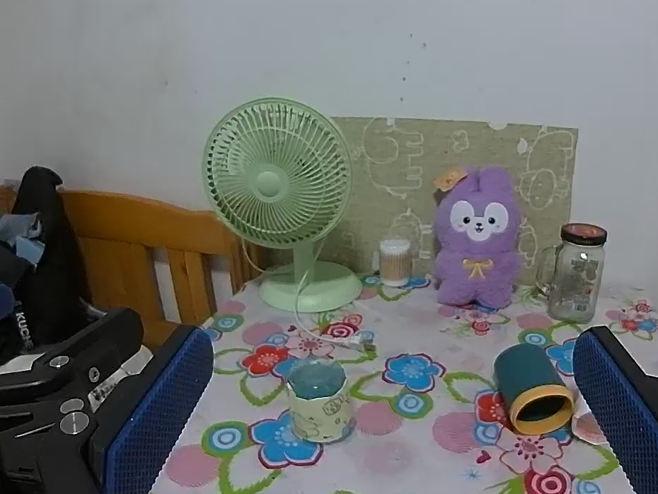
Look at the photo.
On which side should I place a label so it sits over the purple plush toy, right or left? right
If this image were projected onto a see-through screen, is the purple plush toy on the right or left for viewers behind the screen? left
